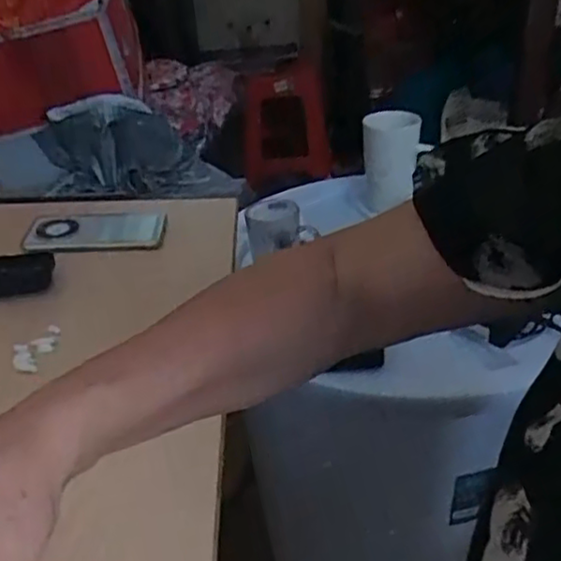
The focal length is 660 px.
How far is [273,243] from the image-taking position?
1030 mm

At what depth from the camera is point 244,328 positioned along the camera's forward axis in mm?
362

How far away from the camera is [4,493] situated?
243mm

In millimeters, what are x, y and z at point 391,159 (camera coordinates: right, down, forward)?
(170, -185, 1011)

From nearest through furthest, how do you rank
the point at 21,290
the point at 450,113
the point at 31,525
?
1. the point at 31,525
2. the point at 21,290
3. the point at 450,113

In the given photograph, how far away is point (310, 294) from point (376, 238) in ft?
0.19

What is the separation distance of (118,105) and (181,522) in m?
1.07

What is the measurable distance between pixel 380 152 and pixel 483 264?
69.1 cm

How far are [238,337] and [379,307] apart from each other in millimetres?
87

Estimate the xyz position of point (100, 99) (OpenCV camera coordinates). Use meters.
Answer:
(-0.365, -0.367, 1.321)

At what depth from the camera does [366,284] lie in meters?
0.39

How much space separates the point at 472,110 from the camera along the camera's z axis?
2348mm

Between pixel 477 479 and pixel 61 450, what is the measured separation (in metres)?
0.65

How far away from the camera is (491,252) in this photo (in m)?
0.34

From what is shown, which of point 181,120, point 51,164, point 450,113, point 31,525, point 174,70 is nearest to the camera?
point 31,525

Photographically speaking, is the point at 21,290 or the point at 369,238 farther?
the point at 21,290

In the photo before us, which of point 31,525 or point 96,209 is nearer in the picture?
point 31,525

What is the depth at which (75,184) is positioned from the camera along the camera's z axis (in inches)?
54.61

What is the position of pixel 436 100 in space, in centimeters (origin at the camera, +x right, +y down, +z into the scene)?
(65.5, -75.4, 277.6)

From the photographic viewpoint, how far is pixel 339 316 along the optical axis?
1.247 ft

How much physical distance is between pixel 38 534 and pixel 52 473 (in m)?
0.02

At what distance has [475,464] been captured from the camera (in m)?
0.79

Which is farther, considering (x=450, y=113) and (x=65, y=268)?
(x=450, y=113)
